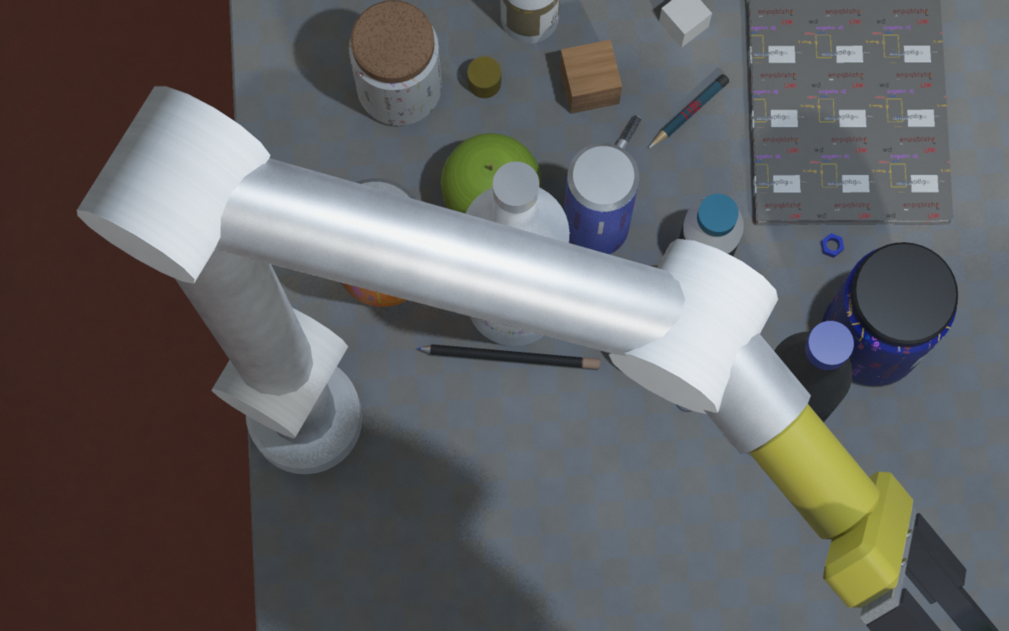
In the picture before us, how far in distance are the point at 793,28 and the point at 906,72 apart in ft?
0.320

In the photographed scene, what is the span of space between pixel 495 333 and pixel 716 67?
11.59 inches

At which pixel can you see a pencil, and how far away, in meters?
(691,109), 1.591 meters

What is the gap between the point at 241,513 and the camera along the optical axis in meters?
2.366

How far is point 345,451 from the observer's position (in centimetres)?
151.2

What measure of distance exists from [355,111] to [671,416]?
0.355 metres

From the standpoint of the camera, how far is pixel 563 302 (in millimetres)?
1024

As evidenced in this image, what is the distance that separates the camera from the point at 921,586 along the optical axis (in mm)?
1140

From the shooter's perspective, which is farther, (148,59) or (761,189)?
(148,59)

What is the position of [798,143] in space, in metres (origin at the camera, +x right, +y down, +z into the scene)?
(0.236, -0.138, 1.579)

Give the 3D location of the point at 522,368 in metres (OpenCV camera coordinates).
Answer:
(0.014, 0.042, 1.549)

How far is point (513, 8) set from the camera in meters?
1.553

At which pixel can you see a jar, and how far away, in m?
(396, 62), 1.495 m

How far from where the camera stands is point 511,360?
1.544 meters

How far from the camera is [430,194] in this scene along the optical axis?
1583 mm

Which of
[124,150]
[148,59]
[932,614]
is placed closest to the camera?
[124,150]

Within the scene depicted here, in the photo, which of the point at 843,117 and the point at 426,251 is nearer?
the point at 426,251

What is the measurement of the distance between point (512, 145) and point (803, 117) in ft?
0.797

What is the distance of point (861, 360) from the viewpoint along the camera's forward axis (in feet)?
4.859
